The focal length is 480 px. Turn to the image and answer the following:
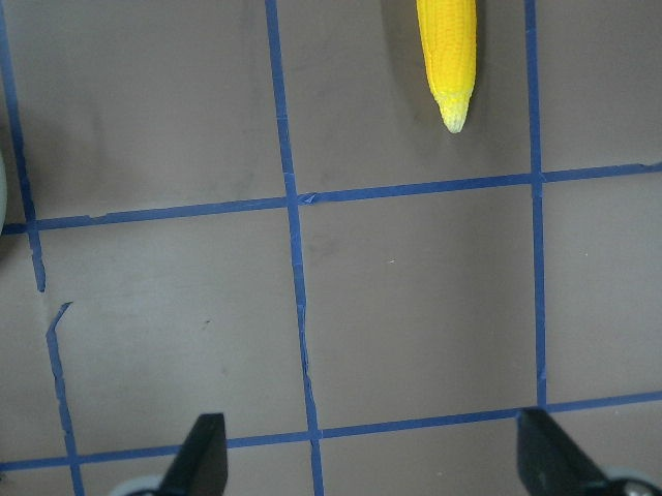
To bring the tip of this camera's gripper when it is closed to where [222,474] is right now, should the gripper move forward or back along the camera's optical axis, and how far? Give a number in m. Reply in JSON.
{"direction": "back", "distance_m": 0.019}

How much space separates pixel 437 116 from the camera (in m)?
0.45

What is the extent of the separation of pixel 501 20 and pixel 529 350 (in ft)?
1.05

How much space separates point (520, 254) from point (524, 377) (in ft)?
0.42

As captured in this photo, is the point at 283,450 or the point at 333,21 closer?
the point at 333,21

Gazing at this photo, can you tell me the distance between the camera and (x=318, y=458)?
49.5 cm

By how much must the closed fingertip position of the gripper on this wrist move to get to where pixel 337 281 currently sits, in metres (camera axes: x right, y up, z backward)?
(-0.007, 0.027, -0.307)

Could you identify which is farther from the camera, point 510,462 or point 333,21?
point 510,462

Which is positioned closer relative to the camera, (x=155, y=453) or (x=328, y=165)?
(x=328, y=165)

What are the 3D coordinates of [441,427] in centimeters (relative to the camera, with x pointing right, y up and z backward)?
(11.2, -18.4, -49.6)

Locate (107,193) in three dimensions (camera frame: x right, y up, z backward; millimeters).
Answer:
(-209, 52, -445)

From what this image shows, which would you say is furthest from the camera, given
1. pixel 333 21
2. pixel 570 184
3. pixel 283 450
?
pixel 283 450

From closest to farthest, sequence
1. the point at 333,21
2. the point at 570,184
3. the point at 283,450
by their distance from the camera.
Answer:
1. the point at 333,21
2. the point at 570,184
3. the point at 283,450

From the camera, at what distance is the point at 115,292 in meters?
0.46

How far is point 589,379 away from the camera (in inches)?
19.52

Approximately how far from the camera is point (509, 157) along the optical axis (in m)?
0.46

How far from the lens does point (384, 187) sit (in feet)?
1.49

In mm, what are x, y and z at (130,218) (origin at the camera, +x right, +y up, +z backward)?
(-189, 29, -449)

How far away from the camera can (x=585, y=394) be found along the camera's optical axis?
0.50 m

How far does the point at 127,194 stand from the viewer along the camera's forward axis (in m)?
0.45

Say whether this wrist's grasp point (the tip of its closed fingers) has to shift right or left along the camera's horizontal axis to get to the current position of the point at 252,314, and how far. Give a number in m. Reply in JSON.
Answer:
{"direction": "left", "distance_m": 0.090}

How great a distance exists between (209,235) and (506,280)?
0.29 meters

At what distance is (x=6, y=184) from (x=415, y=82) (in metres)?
0.39

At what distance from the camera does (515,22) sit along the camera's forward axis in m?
0.44

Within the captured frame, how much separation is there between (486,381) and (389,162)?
244 mm

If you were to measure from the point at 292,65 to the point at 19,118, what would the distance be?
25.1 centimetres

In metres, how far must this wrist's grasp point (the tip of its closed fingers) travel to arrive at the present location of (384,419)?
0.35
